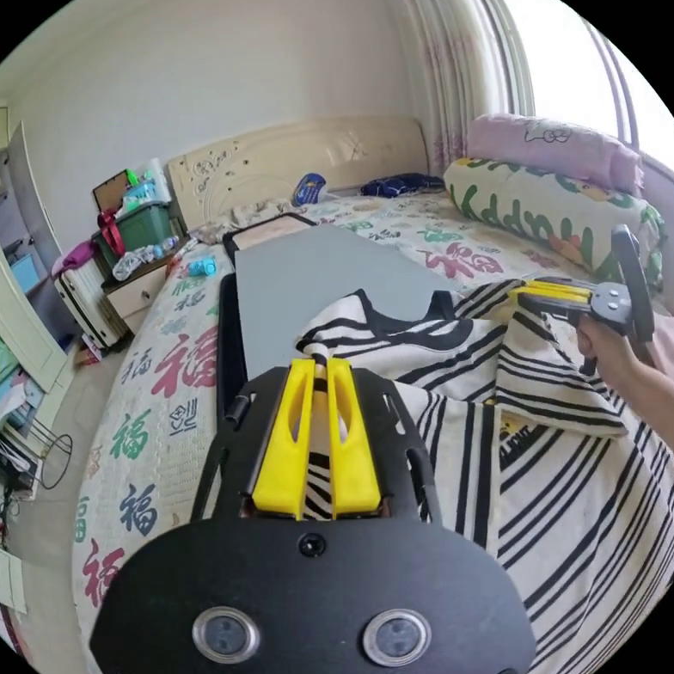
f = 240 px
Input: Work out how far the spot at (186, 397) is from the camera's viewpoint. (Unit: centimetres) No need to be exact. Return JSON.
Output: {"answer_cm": 51}
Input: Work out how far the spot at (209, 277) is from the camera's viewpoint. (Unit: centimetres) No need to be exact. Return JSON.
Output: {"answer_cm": 113}
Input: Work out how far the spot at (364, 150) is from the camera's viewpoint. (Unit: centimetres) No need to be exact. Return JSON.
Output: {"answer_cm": 224}
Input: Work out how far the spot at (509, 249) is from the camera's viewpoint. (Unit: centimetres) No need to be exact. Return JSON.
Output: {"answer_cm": 94}
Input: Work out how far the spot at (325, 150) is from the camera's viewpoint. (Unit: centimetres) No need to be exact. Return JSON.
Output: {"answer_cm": 213}
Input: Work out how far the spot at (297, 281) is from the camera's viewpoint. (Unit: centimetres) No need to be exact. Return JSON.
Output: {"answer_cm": 86}
